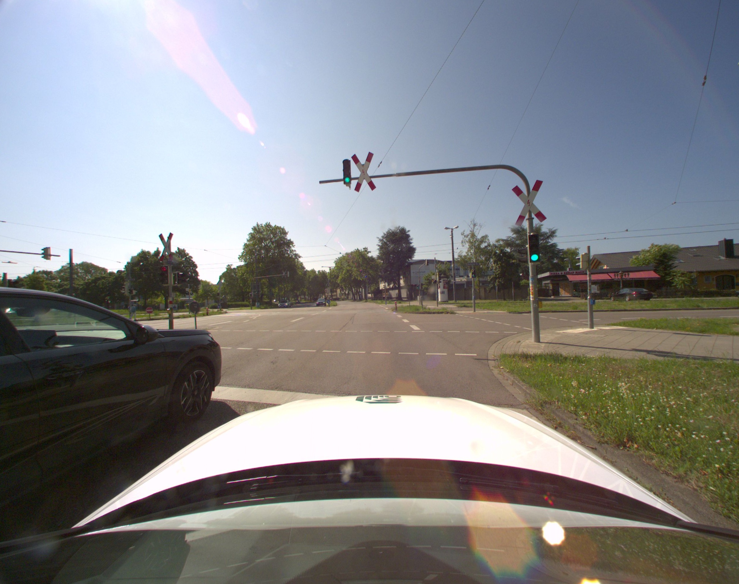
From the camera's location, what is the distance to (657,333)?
9.19 meters

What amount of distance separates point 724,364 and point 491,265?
135 feet

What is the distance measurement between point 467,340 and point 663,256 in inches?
1772

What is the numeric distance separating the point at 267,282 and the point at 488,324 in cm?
6076

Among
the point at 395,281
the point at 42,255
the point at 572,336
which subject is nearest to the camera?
the point at 572,336

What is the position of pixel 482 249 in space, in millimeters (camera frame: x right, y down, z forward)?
(18366, -6830, 47056)

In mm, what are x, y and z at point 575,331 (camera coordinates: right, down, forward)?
(7394, 1480, 10192)

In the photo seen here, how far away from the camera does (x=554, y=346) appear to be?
7.42m

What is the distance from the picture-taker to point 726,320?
10672mm

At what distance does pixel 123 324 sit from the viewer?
262 centimetres

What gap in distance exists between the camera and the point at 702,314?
13.4 m

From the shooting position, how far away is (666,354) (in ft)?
20.2

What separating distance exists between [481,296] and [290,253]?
41.9 meters

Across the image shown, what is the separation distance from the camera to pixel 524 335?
30.7 feet

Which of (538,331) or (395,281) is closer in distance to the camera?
(538,331)

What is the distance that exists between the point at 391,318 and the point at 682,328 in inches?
474

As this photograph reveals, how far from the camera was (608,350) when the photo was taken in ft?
22.0

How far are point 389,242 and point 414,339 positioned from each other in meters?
60.7

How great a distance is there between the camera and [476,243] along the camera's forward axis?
47.3 meters

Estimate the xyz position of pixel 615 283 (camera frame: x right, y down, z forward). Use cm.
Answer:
(3404, -94, 3908)

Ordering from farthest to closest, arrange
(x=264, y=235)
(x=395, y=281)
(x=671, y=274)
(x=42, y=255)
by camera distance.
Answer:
(x=395, y=281)
(x=264, y=235)
(x=671, y=274)
(x=42, y=255)

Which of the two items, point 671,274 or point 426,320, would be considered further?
point 671,274

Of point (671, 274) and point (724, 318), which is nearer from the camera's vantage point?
point (724, 318)
